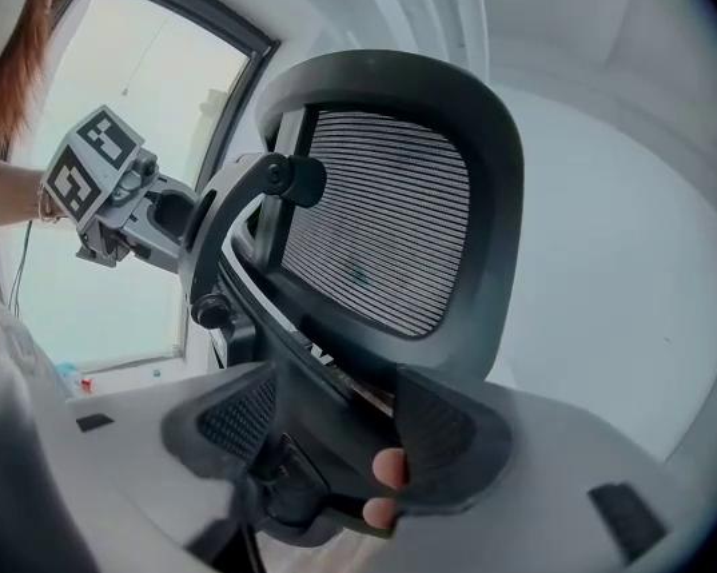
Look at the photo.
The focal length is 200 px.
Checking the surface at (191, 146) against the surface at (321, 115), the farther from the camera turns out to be the surface at (191, 146).
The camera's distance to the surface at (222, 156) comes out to 58 centimetres.
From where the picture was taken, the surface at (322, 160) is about 12 centimetres away.
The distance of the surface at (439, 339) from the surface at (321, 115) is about 16 centimetres.
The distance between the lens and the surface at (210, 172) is 58 centimetres.
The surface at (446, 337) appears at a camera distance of 11 centimetres.
